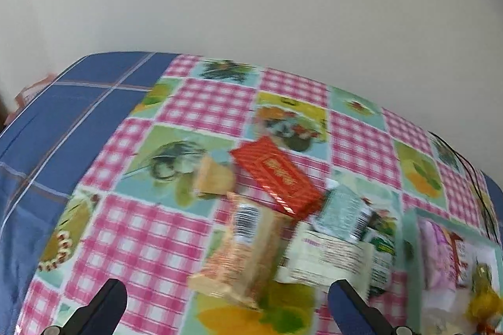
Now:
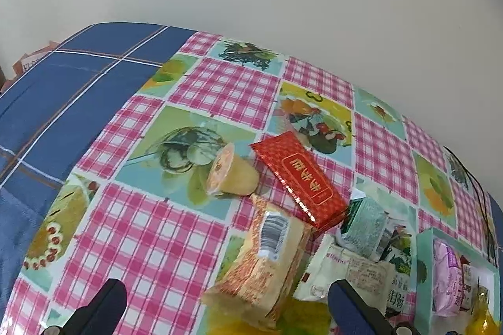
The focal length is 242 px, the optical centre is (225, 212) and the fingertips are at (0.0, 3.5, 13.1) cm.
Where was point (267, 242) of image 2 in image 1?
[240, 229]
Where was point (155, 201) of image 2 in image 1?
[148, 206]
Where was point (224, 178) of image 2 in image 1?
[203, 181]
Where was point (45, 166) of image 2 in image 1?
[53, 185]
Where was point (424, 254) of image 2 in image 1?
[409, 235]
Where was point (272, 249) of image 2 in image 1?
[245, 235]
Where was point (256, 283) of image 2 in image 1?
[232, 265]
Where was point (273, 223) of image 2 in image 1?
[245, 213]
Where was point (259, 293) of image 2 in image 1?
[236, 273]
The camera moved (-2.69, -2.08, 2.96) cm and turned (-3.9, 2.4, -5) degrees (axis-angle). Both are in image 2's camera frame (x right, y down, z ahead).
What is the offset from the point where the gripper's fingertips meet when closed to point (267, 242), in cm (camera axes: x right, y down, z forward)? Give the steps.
Same point in image 1: (240, 229)
Lens distortion: small
Corrected for the turn = (240, 229) rotated by (3.9, -2.4, 5) degrees = (229, 213)
Shift in x = 229 − 267 = -38 px
Pixels from centre = 229 − 225 = 4 px
Depth = (focal length × move right − pixels from centre × move ahead) / shift = (242 × (-2.69) − 4 × 2.96) / (-38) = (-650.98 − 11.84) / (-38) = -662.82 / (-38) = 17.4 cm
Right of the camera = (x − centre x) × depth / focal length = (267 − 225) × 17.4 / 242 = 3.0 cm
Down from the camera = (y − centre y) × depth / focal length = (242 − 212) × 17.4 / 242 = 2.2 cm
Offset = (right, down, depth) − fingertips = (3.0, 2.2, 17.4) − (0.0, 3.5, 13.1) = (3.0, -1.3, 4.3) cm
Would the fingertips close on that exact spot? no
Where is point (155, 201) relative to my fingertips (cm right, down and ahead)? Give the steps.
Same point in image 1: (148, 206)
Lens distortion: small
Corrected for the turn = (148, 206) rotated by (3.9, -2.4, 5) degrees = (138, 182)
Shift in y = 182 − 201 = -19 px
Pixels from centre = 182 − 212 = -30 px
Depth = (focal length × move down − pixels from centre × move ahead) / shift = (242 × (-2.08) − (-30) × 2.96) / (-19) = (-503.36 − (-88.8)) / (-19) = -414.56 / (-19) = 21.8 cm
Right of the camera ≈ -6.6 cm
Down from the camera ≈ -1.0 cm
Offset = (right, down, depth) − fingertips = (-6.6, -1.0, 21.8) − (0.0, 3.5, 13.1) = (-6.6, -4.5, 8.7) cm
Would the fingertips close on that exact spot? no
